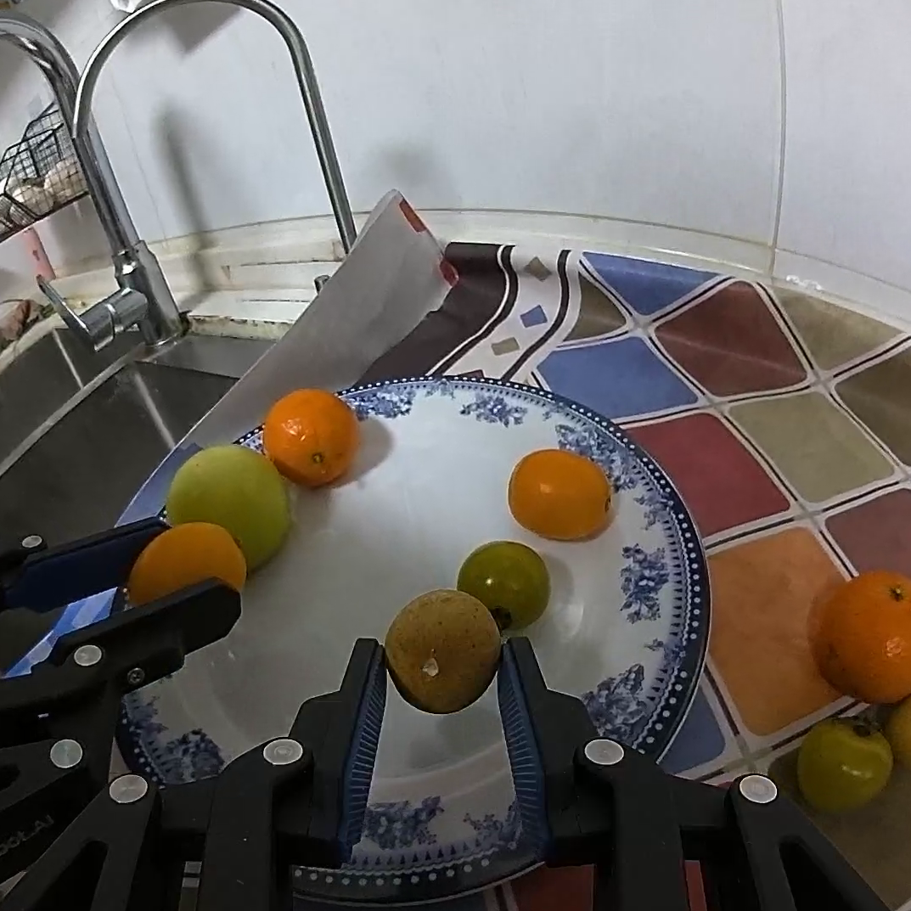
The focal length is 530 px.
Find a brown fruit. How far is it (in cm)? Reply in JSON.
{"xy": [441, 646], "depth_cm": 11.0}
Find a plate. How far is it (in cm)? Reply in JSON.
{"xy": [620, 638], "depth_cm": 14.9}
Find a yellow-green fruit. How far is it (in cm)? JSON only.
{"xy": [228, 485], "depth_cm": 17.6}
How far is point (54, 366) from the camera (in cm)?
51.2
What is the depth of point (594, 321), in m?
0.29
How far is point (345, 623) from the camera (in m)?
0.18
